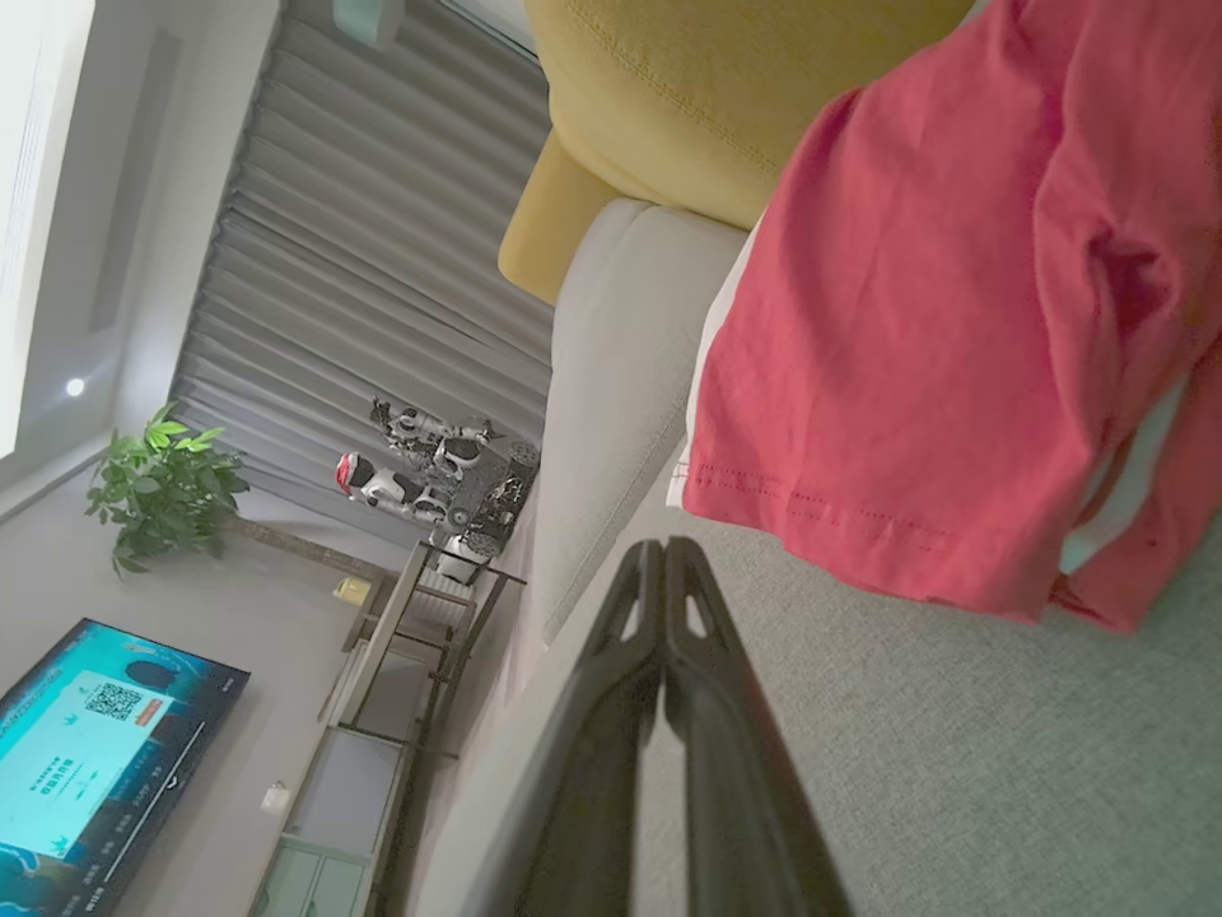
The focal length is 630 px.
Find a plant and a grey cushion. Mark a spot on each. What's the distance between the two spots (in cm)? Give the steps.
Plant: at (167, 482), depth: about 315.8 cm
Grey cushion: at (1208, 766), depth: about 12.7 cm
Difference across the image: about 263.7 cm
Depth difference = 315.8 - 12.7 = 303.1 cm
Total distance = sqrt(difference across the image^2 + depth difference^2) = sqrt(263.7^2 + 303.1^2) = 401.8 cm
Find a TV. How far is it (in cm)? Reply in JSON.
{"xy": [14, 838], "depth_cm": 190.5}
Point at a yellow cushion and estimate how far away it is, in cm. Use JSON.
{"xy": [693, 80], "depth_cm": 48.8}
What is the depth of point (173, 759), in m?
2.354
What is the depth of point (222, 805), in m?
2.357
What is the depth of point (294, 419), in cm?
391.2
